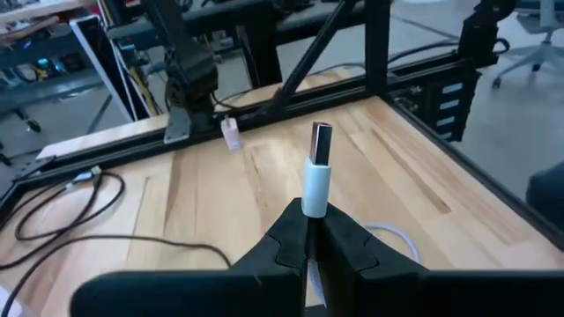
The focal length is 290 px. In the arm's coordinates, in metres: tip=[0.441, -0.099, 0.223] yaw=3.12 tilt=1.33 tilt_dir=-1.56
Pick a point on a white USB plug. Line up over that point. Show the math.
White USB plug: at (316, 179)
Where the gripper would land: (310, 210)
Gap right in the picture ≈ 0.004 m
Gap up in the picture ≈ -0.009 m (as if seen from straight overhead; perspective puts the point's pixel above the landing spot)
Picture right, in the arm's axes = (cos(yaw), sin(yaw)) = (cos(3.12), sin(3.12)) = (-1.000, 0.022)
Picture up, in the arm's axes = (-sin(yaw), cos(yaw)) = (-0.022, -1.000)
Move = gap right * picture right + gap up * picture up = 0.004 * (-1.000, 0.022) + (-0.009) * (-0.022, -1.000) = (-0.004, 0.009) m
Target = tip + move = (0.441, -0.099) + (-0.004, 0.009) = (0.437, -0.090) m
Length of the move = sqrt((-0.004)^2 + 0.009^2) = 0.010 m
Lined up already (within 0.02 m)? 0.010 < 0.02, so yes
